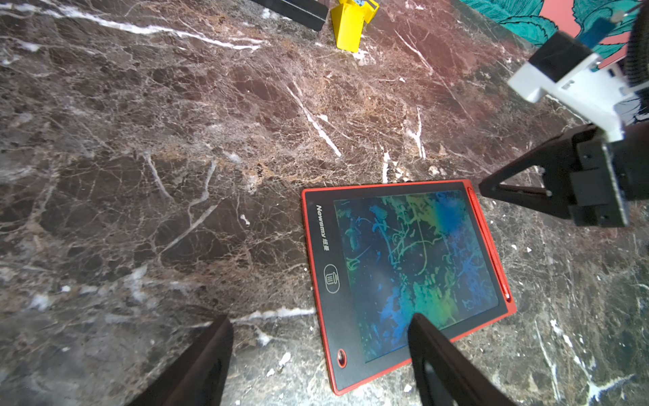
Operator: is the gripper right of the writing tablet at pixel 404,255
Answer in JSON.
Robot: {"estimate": false}
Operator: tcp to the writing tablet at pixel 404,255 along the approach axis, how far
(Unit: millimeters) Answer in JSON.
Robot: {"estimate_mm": 103}
